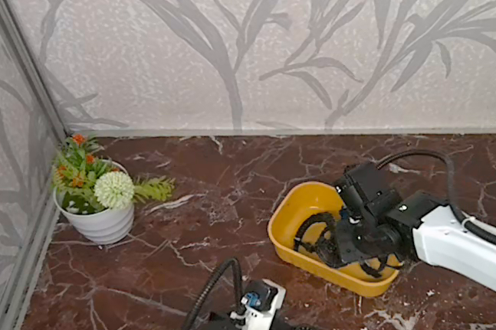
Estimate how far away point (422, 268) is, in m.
1.025
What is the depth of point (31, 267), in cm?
104.7
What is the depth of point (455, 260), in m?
0.629
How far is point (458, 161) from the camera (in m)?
1.195
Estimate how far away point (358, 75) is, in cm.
116.4
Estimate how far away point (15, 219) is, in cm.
109.8
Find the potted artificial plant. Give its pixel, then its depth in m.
(96, 196), 0.940 m
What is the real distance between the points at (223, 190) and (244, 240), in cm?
13.4
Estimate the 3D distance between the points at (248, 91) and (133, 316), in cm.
51.0
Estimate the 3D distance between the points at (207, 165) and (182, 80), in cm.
18.3
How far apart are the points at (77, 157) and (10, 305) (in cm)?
31.4
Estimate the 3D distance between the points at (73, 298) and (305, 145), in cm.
54.6
